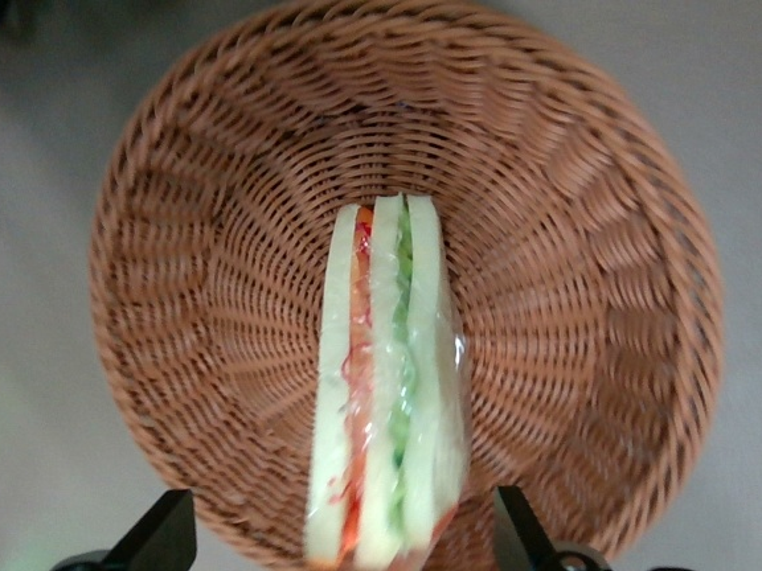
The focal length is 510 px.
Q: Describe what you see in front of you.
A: I'm looking down into a round, brown woven basket on a plain grey surface. Inside it is a wrapped sandwich with white bread and layers of red and green filling. Two black gripper fingers show at the bottom edge of the view.
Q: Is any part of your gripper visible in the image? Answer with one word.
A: Yes
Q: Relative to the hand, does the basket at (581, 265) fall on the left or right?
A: Going by the photo, right.
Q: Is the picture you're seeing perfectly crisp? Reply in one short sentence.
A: No, it looks slightly soft and grainy.
